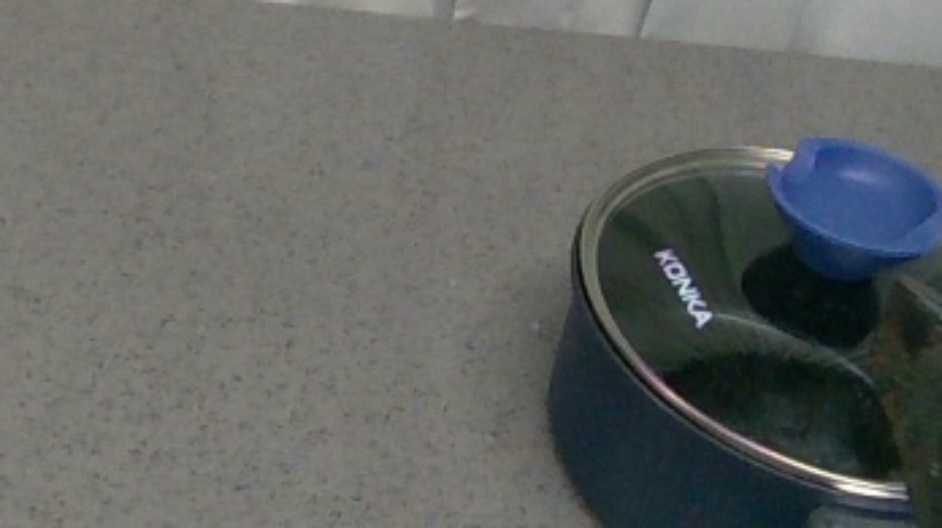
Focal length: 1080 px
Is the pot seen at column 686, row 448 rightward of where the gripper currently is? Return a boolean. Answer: True
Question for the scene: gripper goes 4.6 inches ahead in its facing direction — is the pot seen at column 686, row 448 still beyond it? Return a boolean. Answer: True
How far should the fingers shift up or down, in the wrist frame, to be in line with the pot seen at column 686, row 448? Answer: That's 7.8 inches down, gripper frame.
